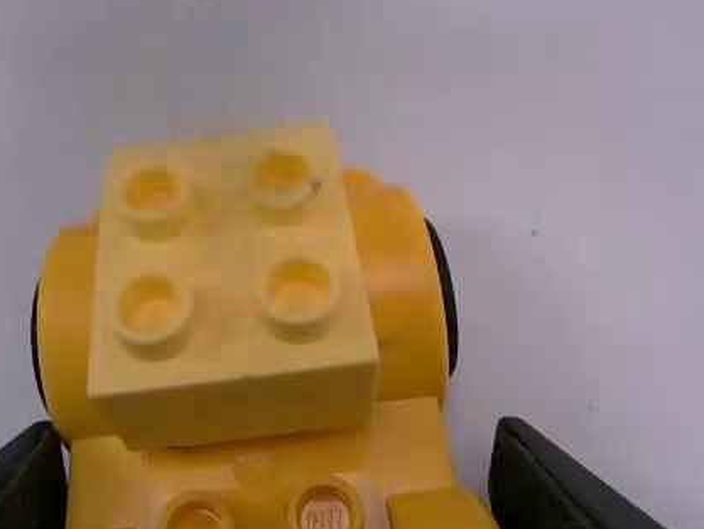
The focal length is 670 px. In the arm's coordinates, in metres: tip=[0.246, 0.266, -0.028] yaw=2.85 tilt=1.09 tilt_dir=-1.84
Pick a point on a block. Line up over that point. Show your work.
Block: pixel (232, 323)
Going straight down, the gripper lands at: (282, 460)
Gap right in the image ≈ -0.004 m
Gap up in the image ≈ 0.007 m
Image right, in the arm's axes = (cos(yaw), sin(yaw)) = (cos(2.85), sin(2.85)) = (-0.958, 0.287)
Image up, in the arm's axes = (-sin(yaw), cos(yaw)) = (-0.287, -0.958)
Move = gap right * image right + gap up * image up = -0.004 * (-0.958, 0.287) + 0.007 * (-0.287, -0.958) = (0.002, -0.008) m
Target = tip + move = (0.246, 0.266) + (0.002, -0.008) = (0.248, 0.258) m
Distance to move = sqrt(0.002^2 + (-0.008)^2) = 0.008 m
Already lined up (within 0.02 m)? 0.008 < 0.02, so yes
